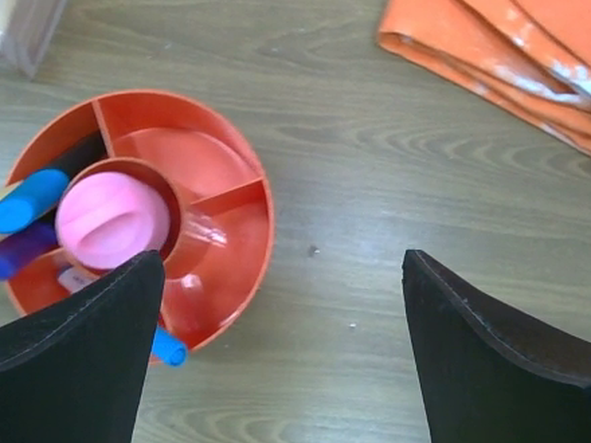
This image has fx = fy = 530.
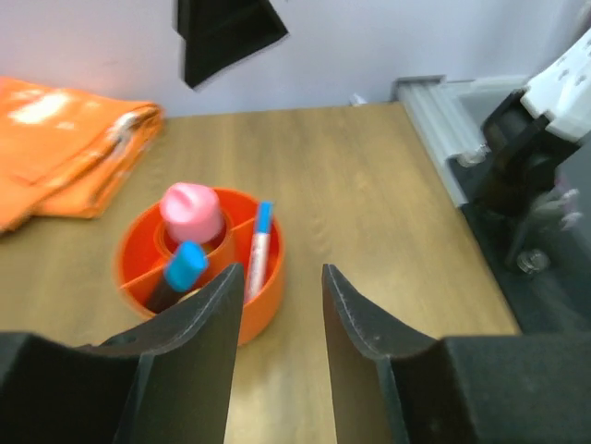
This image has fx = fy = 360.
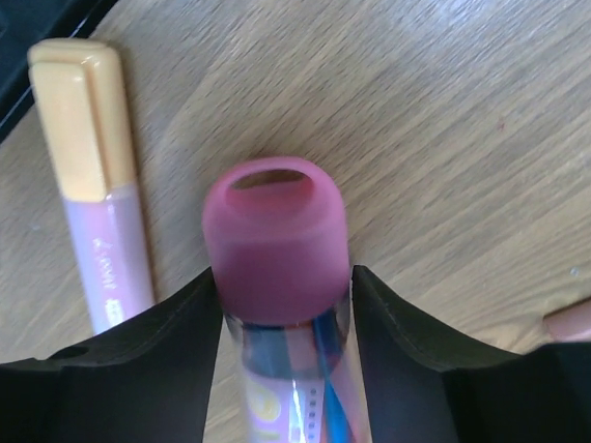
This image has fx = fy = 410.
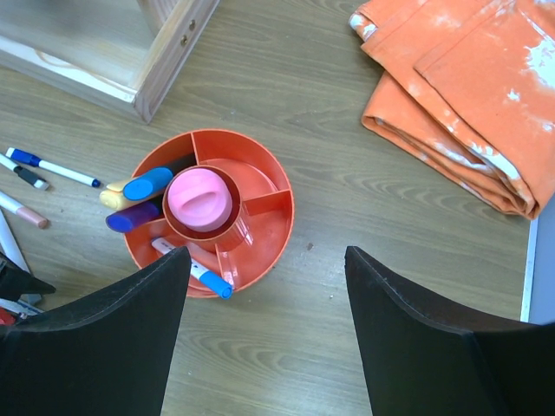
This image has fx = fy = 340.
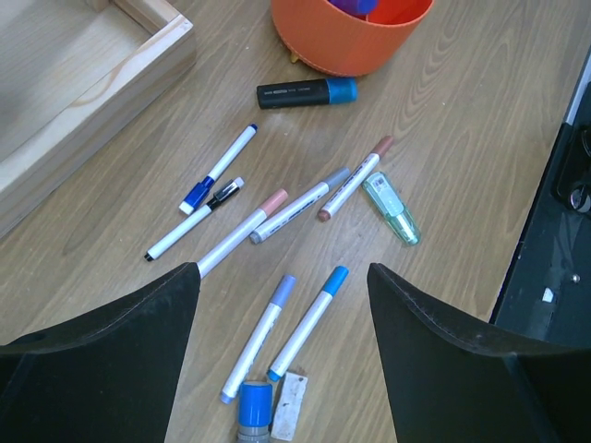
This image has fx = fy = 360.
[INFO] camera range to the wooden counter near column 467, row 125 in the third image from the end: 130 mm.
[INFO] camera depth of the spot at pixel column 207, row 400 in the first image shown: 370 mm.
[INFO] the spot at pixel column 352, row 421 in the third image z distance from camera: 136 mm.
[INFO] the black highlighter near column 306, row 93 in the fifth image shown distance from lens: 372 mm.
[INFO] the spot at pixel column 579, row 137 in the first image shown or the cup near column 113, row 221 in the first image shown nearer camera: The cup near column 113, row 221 in the first image shown.
